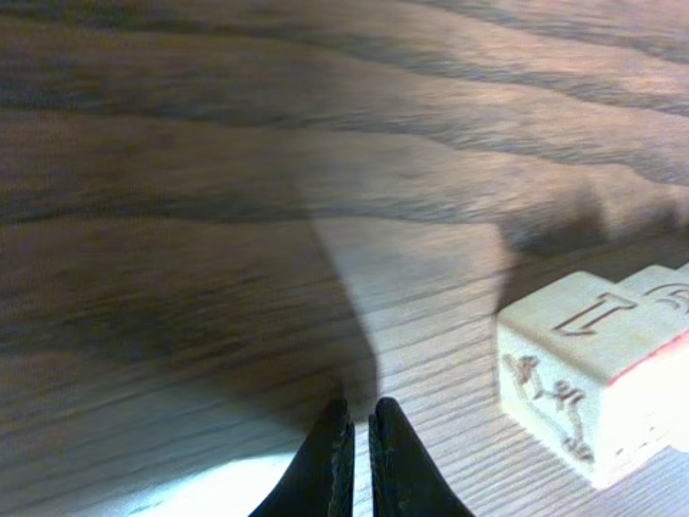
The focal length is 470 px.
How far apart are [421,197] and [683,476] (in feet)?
0.64

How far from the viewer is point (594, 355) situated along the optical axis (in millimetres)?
87

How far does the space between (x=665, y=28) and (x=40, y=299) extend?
0.439 feet

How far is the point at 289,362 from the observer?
86 millimetres

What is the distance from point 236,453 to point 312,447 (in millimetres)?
23

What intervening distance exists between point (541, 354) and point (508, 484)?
5.9cm

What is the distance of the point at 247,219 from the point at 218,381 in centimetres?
2.9

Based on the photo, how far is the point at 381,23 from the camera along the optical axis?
74mm

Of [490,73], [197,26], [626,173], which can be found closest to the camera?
[197,26]

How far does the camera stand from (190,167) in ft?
0.22

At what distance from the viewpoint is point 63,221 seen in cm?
6.3

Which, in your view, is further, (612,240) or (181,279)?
(612,240)

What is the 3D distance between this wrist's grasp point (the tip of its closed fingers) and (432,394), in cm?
2.2

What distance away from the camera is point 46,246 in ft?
0.21

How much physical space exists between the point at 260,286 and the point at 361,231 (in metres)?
0.02

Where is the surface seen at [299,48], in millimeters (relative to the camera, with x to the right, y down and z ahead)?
(-7, -31, 70)

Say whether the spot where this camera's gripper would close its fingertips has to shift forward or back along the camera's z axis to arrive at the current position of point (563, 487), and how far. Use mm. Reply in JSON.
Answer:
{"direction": "forward", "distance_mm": 52}

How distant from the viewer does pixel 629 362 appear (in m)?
0.08

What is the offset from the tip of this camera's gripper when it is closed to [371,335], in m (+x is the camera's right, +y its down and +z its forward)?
(0.004, -0.019, -0.003)

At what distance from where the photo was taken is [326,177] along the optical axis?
0.257 feet

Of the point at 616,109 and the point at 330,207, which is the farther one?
the point at 616,109

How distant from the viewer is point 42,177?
0.06m

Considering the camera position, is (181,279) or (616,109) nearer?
(181,279)

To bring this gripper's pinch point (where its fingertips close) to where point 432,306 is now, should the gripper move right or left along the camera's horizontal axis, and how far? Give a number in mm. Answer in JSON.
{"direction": "right", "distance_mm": 17}

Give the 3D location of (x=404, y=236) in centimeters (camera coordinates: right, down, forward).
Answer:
(1.1, -0.4, 8.9)

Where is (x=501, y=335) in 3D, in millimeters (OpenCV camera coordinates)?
(36, 18, 106)

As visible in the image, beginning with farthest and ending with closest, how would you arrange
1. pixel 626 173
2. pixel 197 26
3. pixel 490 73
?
pixel 626 173, pixel 490 73, pixel 197 26
